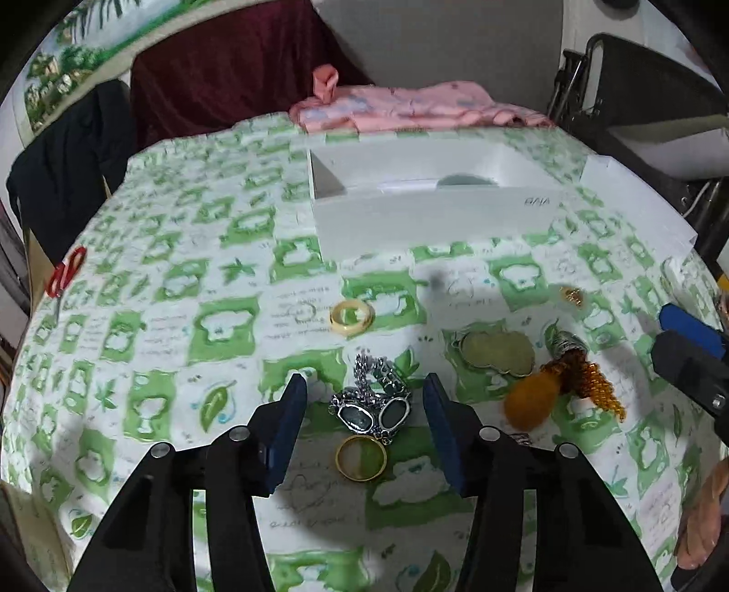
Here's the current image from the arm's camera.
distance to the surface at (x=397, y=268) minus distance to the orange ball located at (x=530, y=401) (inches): 2.5
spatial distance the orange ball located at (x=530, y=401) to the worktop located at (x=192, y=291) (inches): 8.2
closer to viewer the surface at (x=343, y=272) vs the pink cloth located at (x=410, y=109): surface at (x=343, y=272)
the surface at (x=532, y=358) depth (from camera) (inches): 5.1
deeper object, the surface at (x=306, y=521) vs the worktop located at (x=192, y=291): worktop located at (x=192, y=291)
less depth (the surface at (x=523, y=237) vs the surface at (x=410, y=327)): surface at (x=410, y=327)
